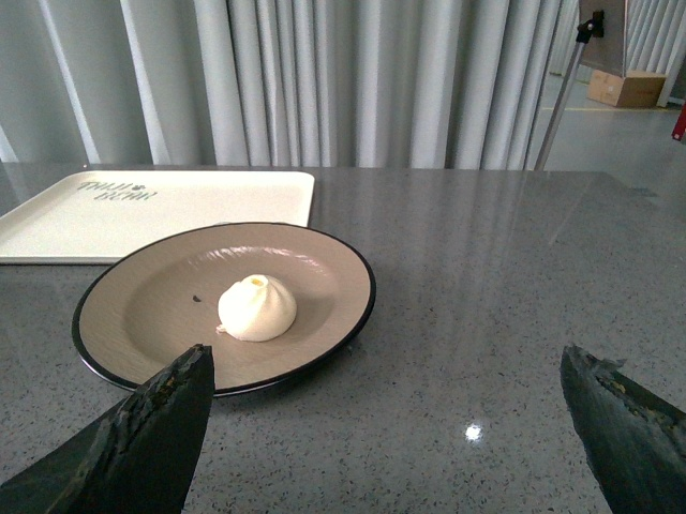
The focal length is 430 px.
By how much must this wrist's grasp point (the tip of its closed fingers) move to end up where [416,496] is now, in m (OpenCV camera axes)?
(0.033, 0.108, 0.136)

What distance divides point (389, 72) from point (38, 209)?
0.546 meters

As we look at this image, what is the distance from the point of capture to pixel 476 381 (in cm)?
31.1

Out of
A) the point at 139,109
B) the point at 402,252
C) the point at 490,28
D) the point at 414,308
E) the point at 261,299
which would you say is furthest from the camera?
the point at 139,109

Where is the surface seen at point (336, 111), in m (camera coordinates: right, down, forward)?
(-0.012, -0.248, 0.703)

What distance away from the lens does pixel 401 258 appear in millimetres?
466

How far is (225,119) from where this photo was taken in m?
0.696

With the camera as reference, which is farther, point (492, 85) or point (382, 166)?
point (382, 166)

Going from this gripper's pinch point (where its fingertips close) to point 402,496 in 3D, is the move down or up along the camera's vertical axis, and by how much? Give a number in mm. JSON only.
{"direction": "down", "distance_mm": 108}

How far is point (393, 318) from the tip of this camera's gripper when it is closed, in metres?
0.278

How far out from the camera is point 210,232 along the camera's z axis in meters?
0.409

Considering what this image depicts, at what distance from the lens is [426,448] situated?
0.262 metres

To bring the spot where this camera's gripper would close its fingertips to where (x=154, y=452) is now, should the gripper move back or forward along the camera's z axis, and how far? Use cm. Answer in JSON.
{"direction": "back", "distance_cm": 2.6}

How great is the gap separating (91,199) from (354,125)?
0.424 meters

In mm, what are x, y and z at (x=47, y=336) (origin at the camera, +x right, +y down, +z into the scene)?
(-244, 62, 349)

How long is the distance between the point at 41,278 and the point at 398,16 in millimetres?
592

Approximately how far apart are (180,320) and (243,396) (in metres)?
0.089

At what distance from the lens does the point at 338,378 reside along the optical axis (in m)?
0.312

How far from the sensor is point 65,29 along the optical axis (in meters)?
0.631

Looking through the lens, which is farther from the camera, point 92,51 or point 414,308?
point 92,51

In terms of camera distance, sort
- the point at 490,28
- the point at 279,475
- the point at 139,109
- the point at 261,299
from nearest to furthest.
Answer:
1. the point at 279,475
2. the point at 261,299
3. the point at 490,28
4. the point at 139,109

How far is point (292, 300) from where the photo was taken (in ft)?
1.067

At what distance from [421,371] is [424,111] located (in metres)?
0.515

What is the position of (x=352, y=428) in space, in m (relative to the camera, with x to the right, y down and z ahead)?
(0.006, 0.108, 0.274)

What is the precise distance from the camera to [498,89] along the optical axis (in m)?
0.684

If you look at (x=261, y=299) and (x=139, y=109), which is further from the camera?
(x=139, y=109)

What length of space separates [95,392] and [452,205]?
1.569ft
